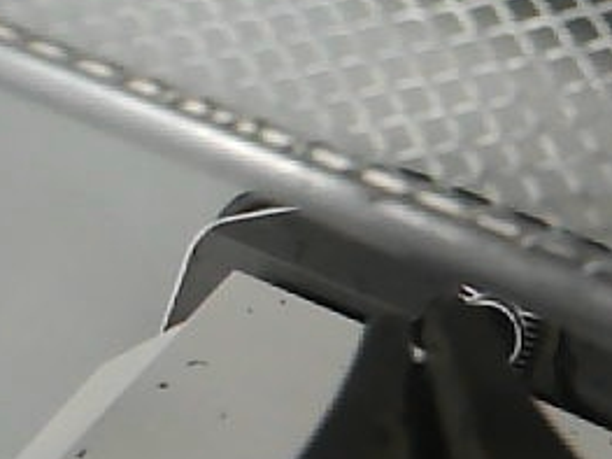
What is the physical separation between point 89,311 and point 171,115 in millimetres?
973

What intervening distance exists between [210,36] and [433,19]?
0.087ft

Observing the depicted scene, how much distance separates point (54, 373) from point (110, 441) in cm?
37.6

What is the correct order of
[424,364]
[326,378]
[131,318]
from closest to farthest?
[424,364]
[326,378]
[131,318]

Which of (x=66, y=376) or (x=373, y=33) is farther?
(x=66, y=376)

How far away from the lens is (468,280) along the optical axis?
105 millimetres

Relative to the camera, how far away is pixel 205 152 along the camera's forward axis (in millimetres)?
115

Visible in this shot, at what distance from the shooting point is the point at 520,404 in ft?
0.309

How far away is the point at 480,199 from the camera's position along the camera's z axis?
106mm

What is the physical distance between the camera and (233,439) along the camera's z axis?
74.1cm

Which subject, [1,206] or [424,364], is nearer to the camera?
[424,364]

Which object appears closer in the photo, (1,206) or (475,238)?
(475,238)

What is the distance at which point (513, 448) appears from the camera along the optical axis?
87 millimetres

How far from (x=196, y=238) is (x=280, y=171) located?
89.5 cm

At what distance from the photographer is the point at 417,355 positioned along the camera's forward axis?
0.341 feet

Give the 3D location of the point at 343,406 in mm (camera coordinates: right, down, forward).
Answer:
(3, 14, 96)

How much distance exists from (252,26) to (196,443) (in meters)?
0.627

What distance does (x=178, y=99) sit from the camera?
11.8 cm

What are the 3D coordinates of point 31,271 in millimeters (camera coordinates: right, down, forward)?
(-248, 35, 1088)

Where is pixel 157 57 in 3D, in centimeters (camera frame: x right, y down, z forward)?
(-1.6, -1.8, 12.3)

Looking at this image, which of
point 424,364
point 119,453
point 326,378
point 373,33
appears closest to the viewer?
point 424,364

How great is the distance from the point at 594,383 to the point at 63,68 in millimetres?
784

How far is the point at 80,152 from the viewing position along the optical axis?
1063mm
